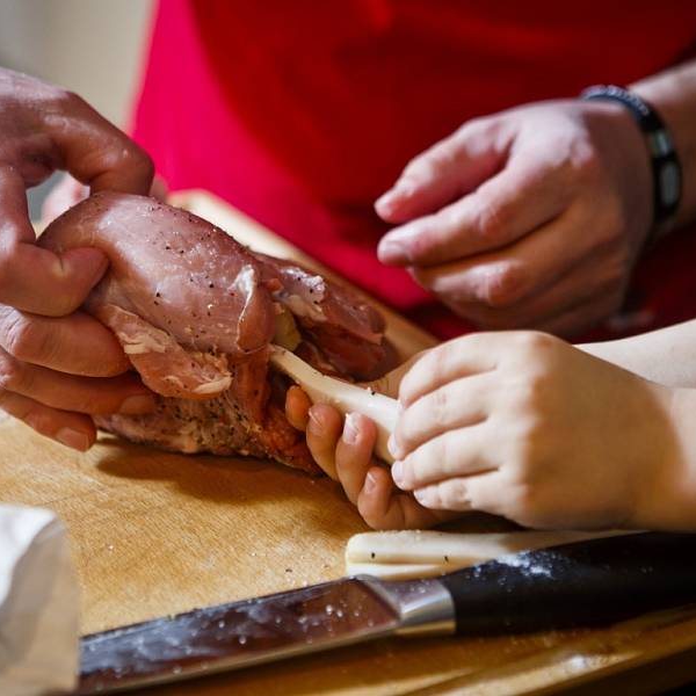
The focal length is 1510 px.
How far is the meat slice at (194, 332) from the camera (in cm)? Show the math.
Edge pixels: (52, 223), (372, 379)
Real size ~ 12.7 cm
Apparent size = sqrt((372 - 52)**2 + (379 - 223)**2) = 356 px
Depth = focal length * real size / apparent size = 1510 * 12.7 / 356 = 53.9 cm
